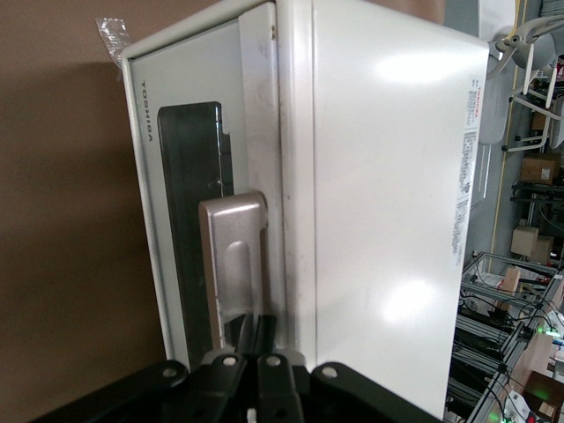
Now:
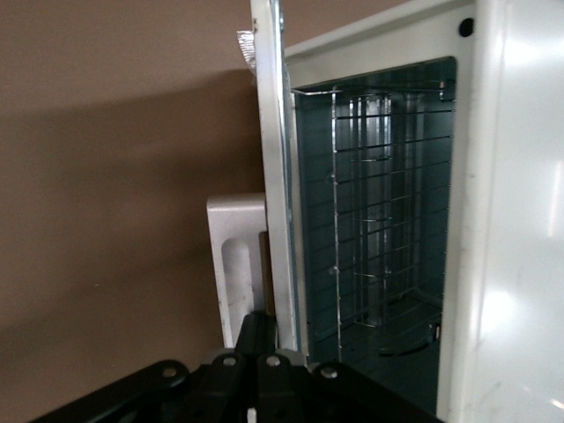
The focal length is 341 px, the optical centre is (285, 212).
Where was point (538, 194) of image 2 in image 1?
[382, 211]
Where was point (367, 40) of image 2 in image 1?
[199, 39]
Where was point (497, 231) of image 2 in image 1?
[328, 254]
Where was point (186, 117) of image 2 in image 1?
[29, 115]
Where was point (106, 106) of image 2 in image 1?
out of view
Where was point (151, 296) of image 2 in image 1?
out of view
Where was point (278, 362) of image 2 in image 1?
on the gripper
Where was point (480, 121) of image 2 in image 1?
[292, 137]
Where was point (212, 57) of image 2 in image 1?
[63, 46]
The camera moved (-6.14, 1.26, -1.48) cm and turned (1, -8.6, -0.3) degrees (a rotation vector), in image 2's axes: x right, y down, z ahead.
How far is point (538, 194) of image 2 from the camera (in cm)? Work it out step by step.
Same point in image 1: (382, 211)
Lens distortion: small
Corrected for the turn = (382, 211) rotated by (-1, 8.6, 0.3) degrees = (440, 218)
Shift in x = 440 - 538 = -98 px
Pixels from centre = 440 - 285 = 155 px
Depth = (focal length * move right - pixels from centre * move ahead) / shift = (341 * (-6.14) - 155 * (-1.48)) / (-98) = (-2093.74 - (-229.4)) / (-98) = -1864.34 / (-98) = 19.0 cm
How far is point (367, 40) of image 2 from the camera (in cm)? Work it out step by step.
Same point in image 1: (199, 39)
Lens distortion: small
Corrected for the turn = (199, 39) rotated by (-1, 8.6, 0.3) degrees = (253, 50)
Shift in x = 253 - 367 = -114 px
Pixels from centre = 253 - 285 = -32 px
Depth = (focal length * move right - pixels from centre * move ahead) / shift = (341 * (-6.14) - (-32) * (-1.48)) / (-114) = (-2093.74 - 47.36) / (-114) = -2141.1 / (-114) = 18.8 cm
